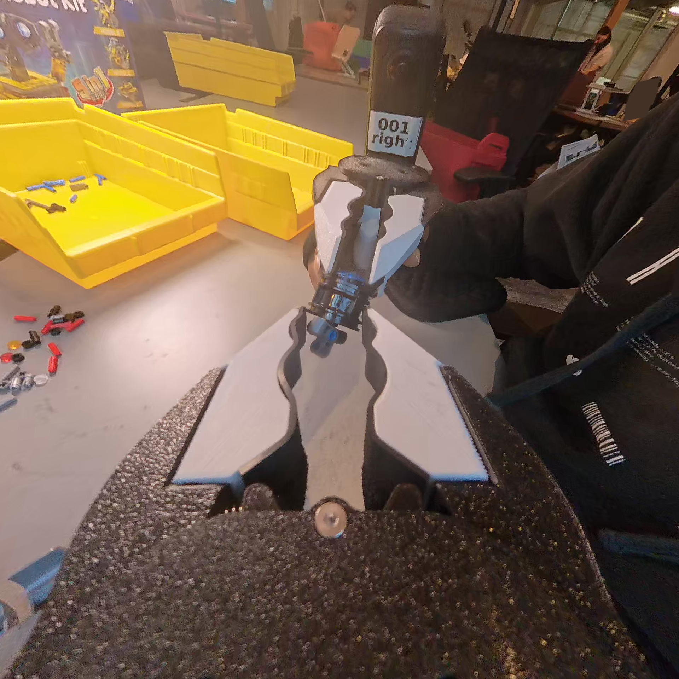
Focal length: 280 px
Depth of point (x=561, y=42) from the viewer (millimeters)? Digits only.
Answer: 910
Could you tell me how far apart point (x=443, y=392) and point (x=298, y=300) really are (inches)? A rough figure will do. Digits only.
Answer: 11
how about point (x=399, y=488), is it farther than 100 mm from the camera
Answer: no
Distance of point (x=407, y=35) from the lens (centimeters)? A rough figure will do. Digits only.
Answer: 17
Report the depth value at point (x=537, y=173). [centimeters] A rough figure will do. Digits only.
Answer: 298
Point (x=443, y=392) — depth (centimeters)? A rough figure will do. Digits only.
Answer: 9
